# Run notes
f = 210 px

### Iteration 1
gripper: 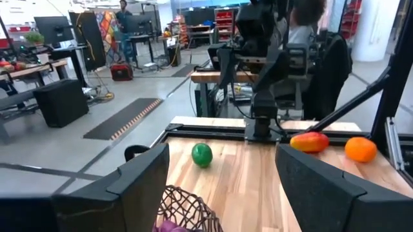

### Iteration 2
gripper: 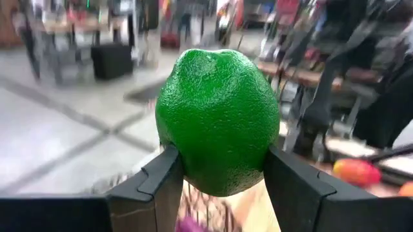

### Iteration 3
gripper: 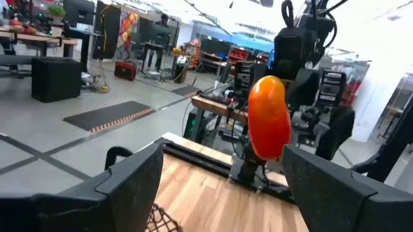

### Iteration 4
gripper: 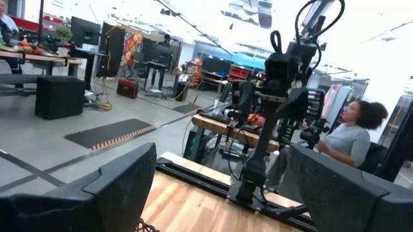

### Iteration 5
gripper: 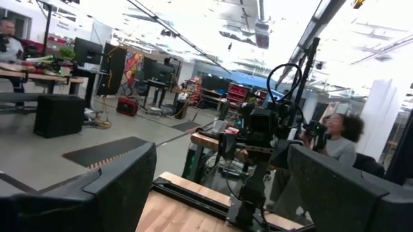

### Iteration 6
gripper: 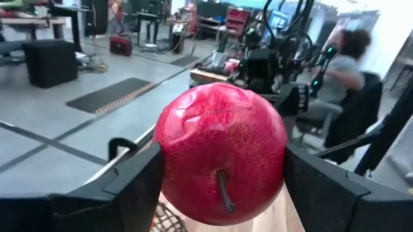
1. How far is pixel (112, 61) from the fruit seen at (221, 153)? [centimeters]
531
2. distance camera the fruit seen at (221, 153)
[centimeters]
10
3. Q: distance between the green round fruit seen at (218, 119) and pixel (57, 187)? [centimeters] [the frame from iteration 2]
195
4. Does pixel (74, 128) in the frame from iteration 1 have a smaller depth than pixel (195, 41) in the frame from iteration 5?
yes
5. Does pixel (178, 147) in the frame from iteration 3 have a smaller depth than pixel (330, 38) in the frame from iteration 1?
yes
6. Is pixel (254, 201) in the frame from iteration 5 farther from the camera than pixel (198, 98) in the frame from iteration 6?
yes
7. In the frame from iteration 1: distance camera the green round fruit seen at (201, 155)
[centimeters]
65
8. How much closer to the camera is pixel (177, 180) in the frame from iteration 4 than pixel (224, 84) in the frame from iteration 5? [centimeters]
482
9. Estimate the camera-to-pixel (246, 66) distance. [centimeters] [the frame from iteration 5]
552
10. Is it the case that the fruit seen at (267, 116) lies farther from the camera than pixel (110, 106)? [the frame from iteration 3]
no
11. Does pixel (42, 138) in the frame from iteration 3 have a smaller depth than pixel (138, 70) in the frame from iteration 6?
yes
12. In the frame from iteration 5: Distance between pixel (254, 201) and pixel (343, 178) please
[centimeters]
72
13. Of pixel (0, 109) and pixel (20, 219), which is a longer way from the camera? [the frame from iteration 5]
pixel (0, 109)
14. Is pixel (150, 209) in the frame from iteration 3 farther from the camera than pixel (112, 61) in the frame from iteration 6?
no
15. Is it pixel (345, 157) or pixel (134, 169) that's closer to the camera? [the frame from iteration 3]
pixel (134, 169)
